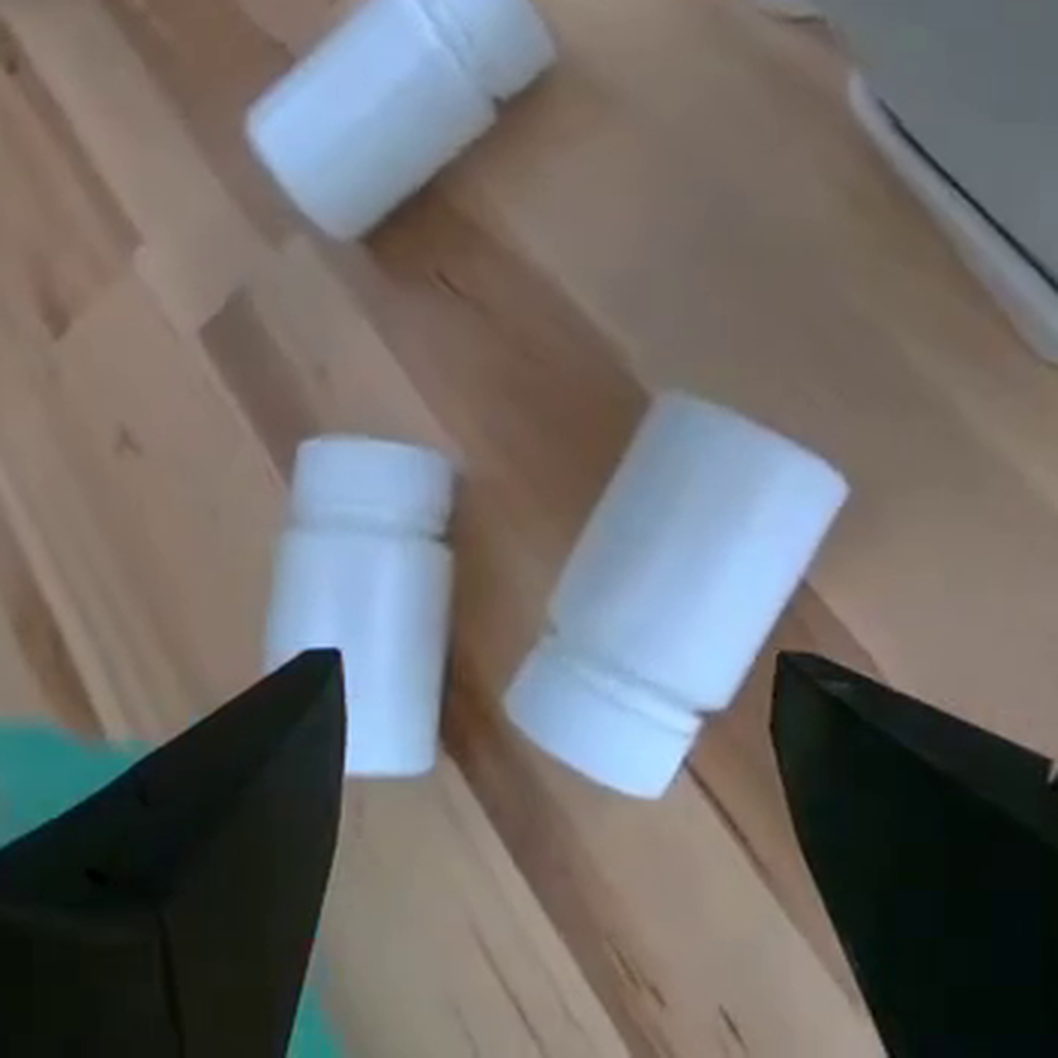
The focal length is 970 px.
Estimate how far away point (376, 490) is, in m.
0.205
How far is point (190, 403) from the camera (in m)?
0.280
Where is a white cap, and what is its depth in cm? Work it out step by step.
Location: (367, 484)
Endpoints: (293, 473), (451, 492)
Size in the image = sqrt((451 - 293)^2 + (492 - 473)^2) = 159 px
True size ≈ 3.5 cm
Depth = focal length * true size / size in the image = 970 * 3.5 / 159 = 21.4 cm
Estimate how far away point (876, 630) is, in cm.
19.1
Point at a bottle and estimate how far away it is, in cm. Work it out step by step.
Location: (361, 582)
Endpoints: (272, 598), (448, 614)
Size in the image = sqrt((448 - 272)^2 + (614 - 598)^2) = 177 px
True size ≈ 3.8 cm
Depth = focal length * true size / size in the image = 970 * 3.8 / 177 = 20.8 cm
